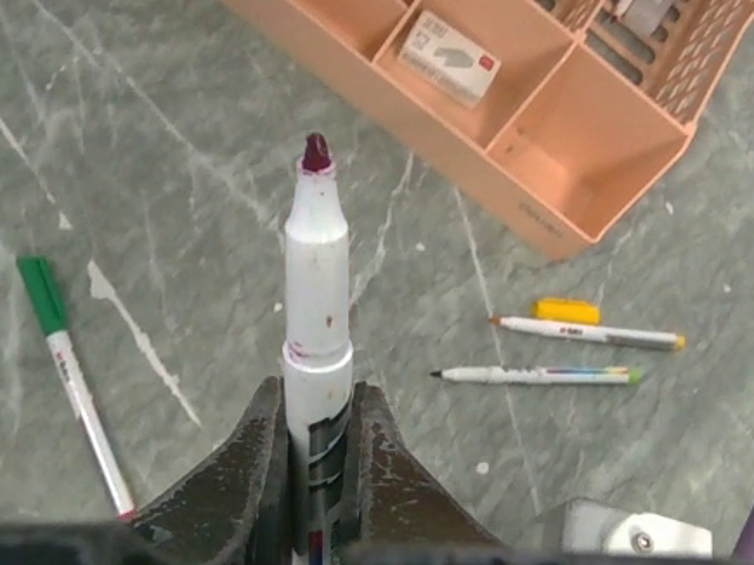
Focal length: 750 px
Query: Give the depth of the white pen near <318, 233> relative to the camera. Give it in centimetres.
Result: The white pen near <318, 233> lies at roughly 9 centimetres from the camera.
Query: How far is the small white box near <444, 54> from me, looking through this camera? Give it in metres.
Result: The camera sees the small white box near <444, 54> at a depth of 0.42 metres.
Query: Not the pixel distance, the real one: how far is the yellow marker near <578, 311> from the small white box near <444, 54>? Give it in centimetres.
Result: The Euclidean distance from the yellow marker near <578, 311> to the small white box near <444, 54> measures 17 centimetres.
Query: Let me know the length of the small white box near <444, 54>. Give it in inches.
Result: Tip to tip, the small white box near <444, 54> measures about 2 inches.
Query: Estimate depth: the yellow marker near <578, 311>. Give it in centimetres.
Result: The yellow marker near <578, 311> is at a depth of 45 centimetres.
